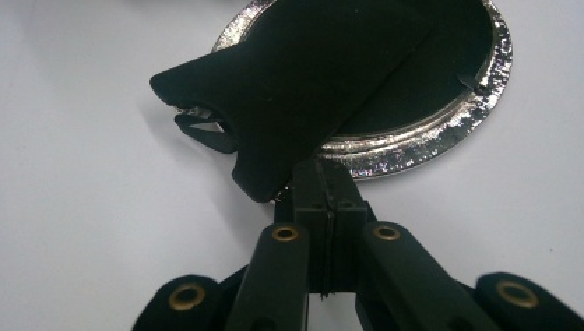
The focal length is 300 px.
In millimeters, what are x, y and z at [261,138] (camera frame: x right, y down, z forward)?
(-10, -9, 100)

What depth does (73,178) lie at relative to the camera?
0.11 meters

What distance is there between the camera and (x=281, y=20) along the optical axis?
0.15 m

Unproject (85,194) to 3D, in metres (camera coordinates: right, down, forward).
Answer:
(-0.076, 0.011, 0.110)

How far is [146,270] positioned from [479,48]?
0.16 meters

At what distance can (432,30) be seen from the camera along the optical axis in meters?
0.14

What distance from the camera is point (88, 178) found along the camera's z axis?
0.11 metres

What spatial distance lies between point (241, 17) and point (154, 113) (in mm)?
66

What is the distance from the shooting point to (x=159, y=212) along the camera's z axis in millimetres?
109

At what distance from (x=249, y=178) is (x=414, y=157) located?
5.8cm

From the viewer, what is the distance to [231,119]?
10.3 centimetres

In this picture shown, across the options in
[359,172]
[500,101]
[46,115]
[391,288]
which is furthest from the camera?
[500,101]

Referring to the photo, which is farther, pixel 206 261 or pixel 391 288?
pixel 206 261

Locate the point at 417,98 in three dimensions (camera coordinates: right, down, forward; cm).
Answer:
(4.8, -2.6, 11.5)

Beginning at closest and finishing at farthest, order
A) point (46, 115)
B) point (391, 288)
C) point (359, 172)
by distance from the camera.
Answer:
point (391, 288)
point (359, 172)
point (46, 115)

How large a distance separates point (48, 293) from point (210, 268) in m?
0.05

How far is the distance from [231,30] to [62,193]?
0.10 m

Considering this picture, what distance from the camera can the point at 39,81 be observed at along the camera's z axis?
134 mm

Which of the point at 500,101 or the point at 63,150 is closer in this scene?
the point at 63,150

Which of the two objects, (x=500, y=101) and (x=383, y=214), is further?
(x=500, y=101)

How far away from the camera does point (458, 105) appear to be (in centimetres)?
11.8

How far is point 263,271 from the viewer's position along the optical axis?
0.180 ft

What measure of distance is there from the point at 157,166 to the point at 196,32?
0.08m
